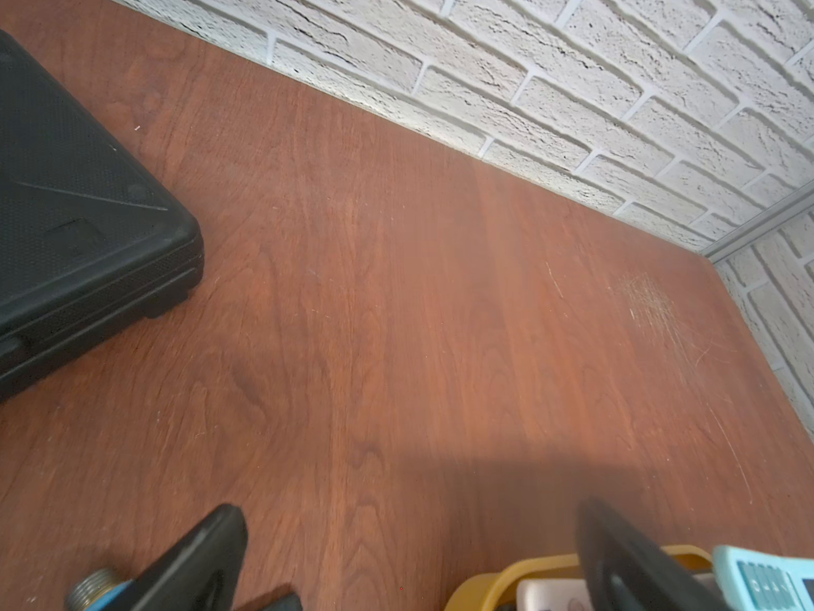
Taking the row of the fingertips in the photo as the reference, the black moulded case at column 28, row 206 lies above it.
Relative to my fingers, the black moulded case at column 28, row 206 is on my left.
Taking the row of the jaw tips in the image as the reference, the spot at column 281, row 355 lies above it.
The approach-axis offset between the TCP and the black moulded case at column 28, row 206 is 4.9 inches.
